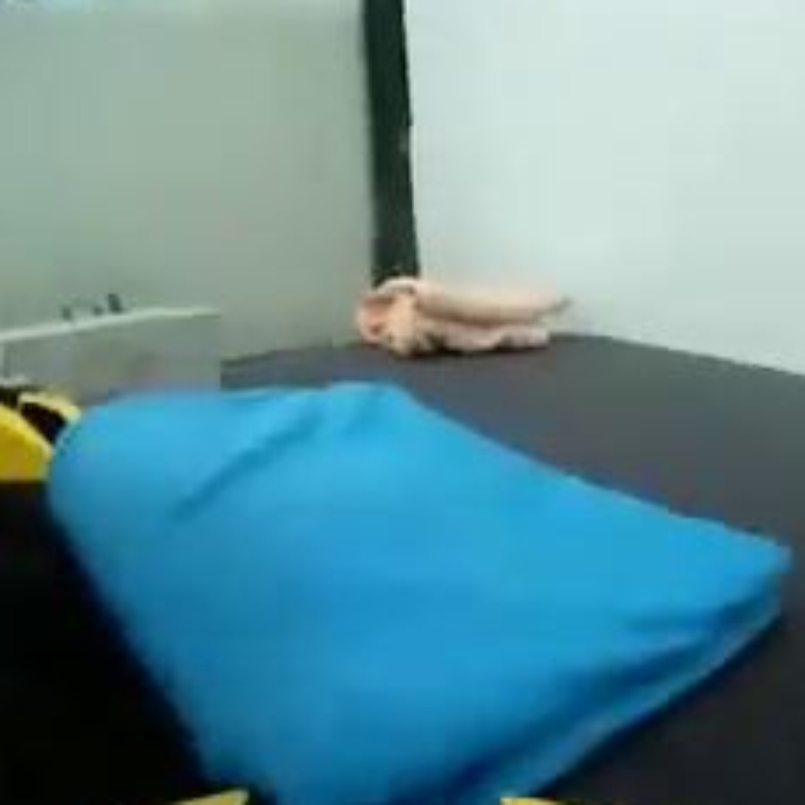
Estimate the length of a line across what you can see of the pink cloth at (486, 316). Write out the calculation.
Real span ~ 21.3 cm
Edge pixels: (358, 316), (561, 316)
Span in pixels = 561 - 358 = 203 px
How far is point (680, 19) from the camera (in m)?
0.577
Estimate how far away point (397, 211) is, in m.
1.034
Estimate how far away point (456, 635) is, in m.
0.159
